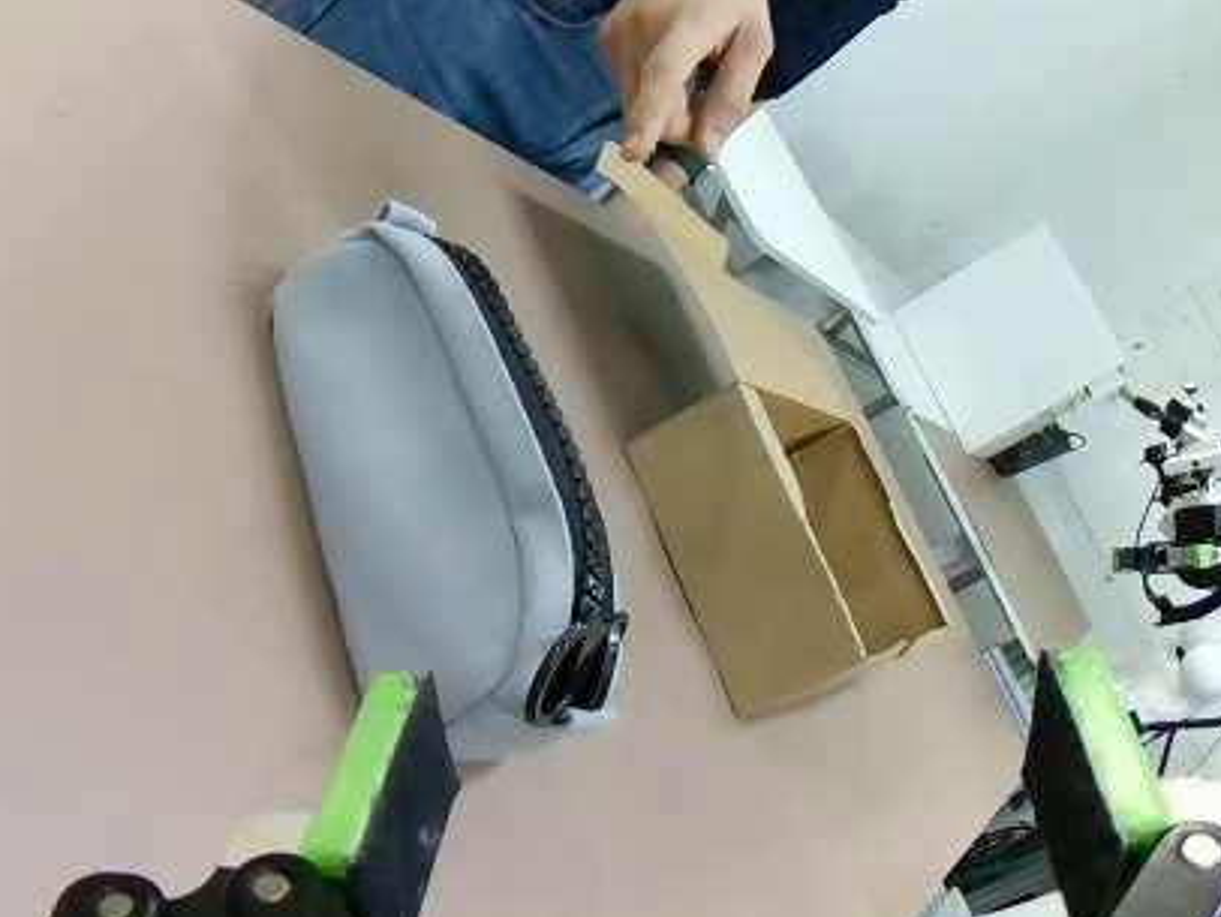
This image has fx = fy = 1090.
Prompt: One statement says the pouch is right of the image centre; another says it is left. Which should be rejected, the first or the second?
Response: the first

Prompt: Does a leftward nudge carry the pouch toward the centre or away from the centre of the image?
Response: away from the centre

